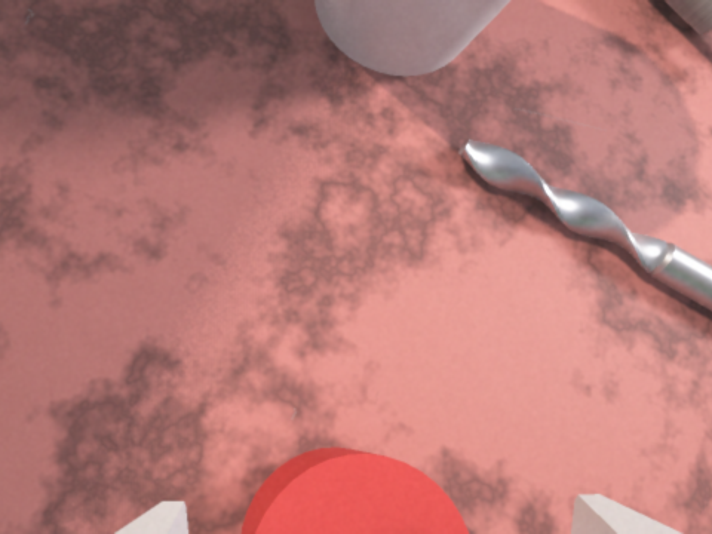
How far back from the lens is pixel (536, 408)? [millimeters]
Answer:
163mm
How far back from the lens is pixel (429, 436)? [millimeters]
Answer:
154mm
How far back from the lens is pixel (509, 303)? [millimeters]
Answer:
170mm
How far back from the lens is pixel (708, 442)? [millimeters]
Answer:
173mm
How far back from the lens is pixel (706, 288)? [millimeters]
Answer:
174mm
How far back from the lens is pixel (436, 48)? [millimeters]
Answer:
166mm
